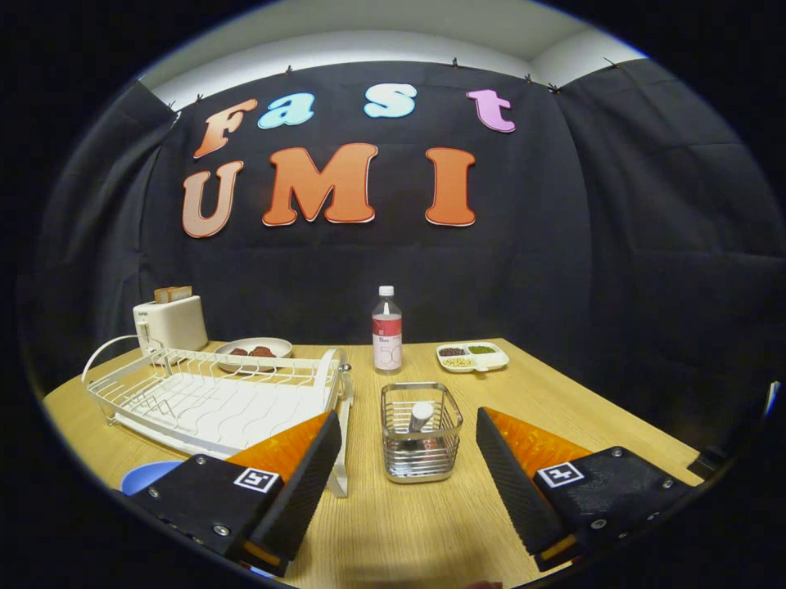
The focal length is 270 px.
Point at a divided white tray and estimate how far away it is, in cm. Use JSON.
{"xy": [472, 356], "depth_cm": 54.1}
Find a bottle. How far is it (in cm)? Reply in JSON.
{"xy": [387, 329], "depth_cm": 47.9}
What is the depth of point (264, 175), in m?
0.670
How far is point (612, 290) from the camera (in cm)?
63.8
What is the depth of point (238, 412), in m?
0.304
